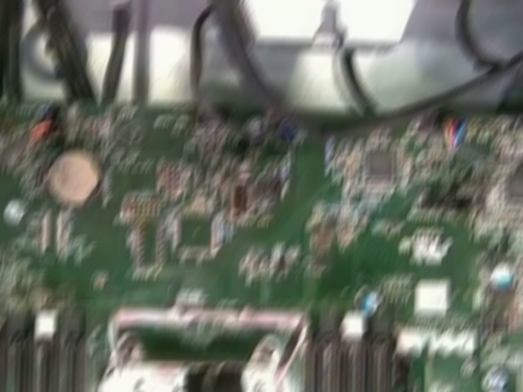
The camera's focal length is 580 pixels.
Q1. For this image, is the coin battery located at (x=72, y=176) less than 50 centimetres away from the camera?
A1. yes

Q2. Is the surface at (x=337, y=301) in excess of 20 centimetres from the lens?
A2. yes

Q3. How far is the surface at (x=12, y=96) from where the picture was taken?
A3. about 23.0 centimetres

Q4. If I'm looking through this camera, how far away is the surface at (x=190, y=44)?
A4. about 24.4 centimetres

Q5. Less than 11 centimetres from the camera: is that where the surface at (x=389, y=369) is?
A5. no

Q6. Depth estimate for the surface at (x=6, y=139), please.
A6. about 22.1 centimetres

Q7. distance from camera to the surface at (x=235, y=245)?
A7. about 23.8 centimetres

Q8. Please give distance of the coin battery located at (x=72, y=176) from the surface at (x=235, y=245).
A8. about 7.1 centimetres

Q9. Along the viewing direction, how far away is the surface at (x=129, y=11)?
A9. about 24.0 centimetres

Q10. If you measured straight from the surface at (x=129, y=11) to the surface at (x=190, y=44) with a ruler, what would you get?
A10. about 3.0 centimetres

